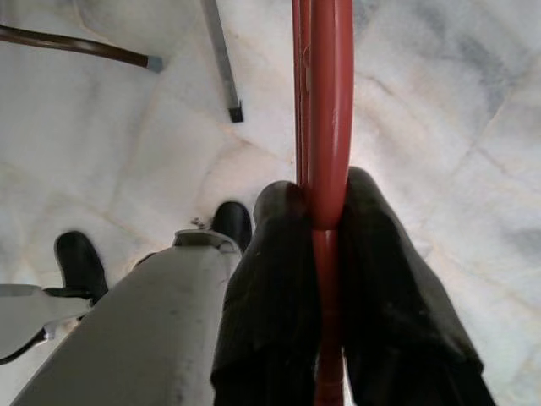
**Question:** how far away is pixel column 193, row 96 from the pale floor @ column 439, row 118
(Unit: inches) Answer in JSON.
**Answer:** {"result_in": 17.7}

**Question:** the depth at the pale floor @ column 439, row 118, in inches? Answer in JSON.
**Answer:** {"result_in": 24.6}

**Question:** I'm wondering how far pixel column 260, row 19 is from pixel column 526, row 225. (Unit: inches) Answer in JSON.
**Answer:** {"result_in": 24.6}

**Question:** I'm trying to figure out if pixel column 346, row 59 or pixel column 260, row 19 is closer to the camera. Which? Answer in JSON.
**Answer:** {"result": "pixel column 346, row 59"}

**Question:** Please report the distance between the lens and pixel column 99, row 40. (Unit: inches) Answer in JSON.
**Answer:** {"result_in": 24.1}

